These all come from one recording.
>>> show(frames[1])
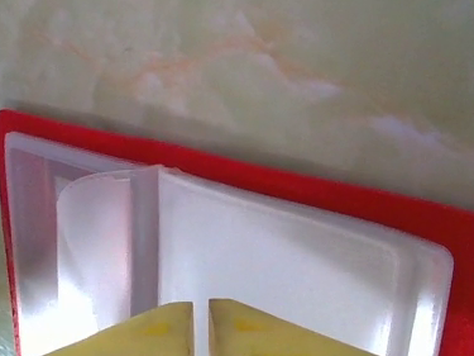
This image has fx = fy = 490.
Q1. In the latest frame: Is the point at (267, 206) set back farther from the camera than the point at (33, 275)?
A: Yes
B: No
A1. B

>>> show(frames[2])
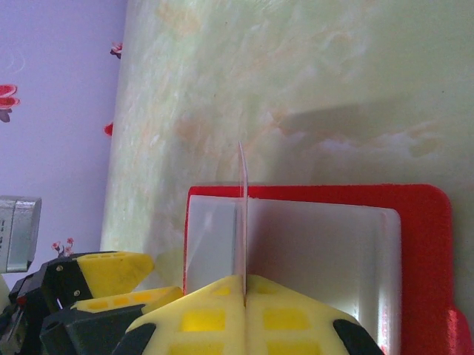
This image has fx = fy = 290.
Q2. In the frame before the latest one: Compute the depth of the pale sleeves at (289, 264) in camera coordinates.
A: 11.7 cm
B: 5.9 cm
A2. A

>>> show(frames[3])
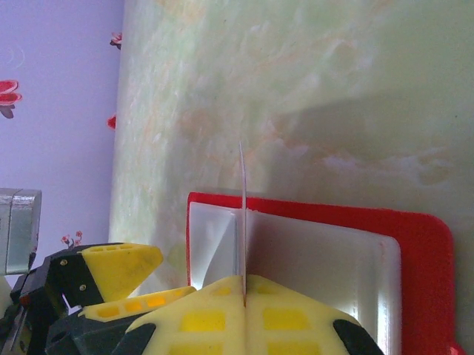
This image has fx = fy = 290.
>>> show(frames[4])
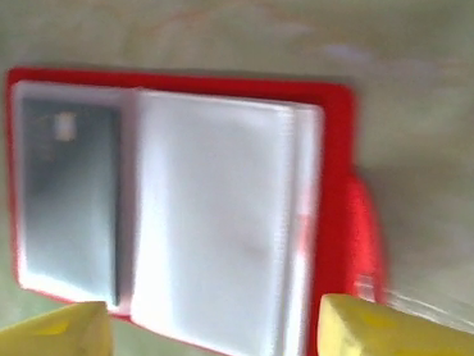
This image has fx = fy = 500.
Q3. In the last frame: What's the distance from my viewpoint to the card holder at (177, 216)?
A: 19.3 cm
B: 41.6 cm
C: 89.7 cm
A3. A

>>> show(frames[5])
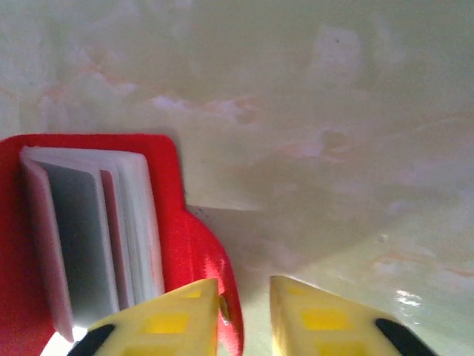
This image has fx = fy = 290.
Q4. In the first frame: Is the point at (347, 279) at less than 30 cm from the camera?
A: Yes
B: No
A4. A

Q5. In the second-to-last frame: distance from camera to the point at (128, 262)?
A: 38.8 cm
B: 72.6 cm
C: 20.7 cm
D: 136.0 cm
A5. C

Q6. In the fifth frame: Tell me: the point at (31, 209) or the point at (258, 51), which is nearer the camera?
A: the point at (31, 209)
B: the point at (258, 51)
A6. B

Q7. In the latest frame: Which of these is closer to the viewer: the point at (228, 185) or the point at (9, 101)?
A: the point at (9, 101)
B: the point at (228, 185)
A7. B

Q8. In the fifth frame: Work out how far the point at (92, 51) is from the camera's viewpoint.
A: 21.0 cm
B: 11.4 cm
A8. B

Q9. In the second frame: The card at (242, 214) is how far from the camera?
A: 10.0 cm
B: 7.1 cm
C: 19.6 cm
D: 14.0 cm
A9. D

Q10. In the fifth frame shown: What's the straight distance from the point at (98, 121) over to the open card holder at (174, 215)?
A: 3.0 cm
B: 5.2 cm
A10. B

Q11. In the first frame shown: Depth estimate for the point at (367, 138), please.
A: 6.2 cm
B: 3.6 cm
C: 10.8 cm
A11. C

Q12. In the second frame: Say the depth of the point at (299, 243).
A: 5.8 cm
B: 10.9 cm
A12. B

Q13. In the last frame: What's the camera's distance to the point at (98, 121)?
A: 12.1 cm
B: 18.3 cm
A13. A

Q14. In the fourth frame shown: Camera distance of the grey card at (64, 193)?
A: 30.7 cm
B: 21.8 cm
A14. B

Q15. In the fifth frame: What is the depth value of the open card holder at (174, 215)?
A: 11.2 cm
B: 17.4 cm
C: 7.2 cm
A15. A

